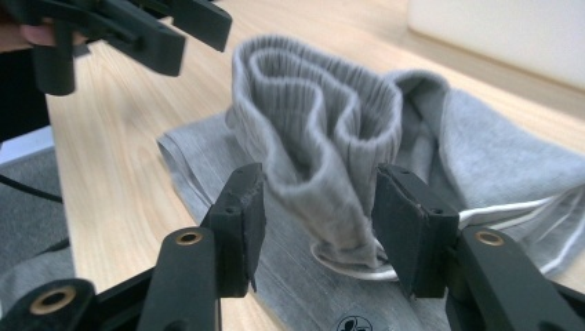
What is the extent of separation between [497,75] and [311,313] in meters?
0.264

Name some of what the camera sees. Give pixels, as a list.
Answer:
- standing ribbed cuff (311, 138)

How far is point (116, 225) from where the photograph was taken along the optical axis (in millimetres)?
207

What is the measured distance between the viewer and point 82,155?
0.864ft

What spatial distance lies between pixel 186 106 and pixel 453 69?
25.9cm

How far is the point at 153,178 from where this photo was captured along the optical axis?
233 mm

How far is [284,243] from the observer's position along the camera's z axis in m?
0.182

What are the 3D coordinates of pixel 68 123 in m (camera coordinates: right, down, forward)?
(-0.226, -0.044, 0.301)

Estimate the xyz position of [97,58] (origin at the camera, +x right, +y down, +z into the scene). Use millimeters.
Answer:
(-260, -145, 399)

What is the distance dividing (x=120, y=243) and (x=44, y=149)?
1.490m

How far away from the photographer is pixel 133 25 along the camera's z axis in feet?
0.463

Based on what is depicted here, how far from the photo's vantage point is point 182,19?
194 millimetres

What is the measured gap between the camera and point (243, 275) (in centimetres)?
7.3

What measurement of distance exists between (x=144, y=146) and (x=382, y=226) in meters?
0.234

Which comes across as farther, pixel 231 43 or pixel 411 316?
pixel 231 43

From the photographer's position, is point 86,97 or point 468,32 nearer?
point 468,32

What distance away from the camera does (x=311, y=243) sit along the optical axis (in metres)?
0.179

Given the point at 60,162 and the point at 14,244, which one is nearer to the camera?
the point at 60,162
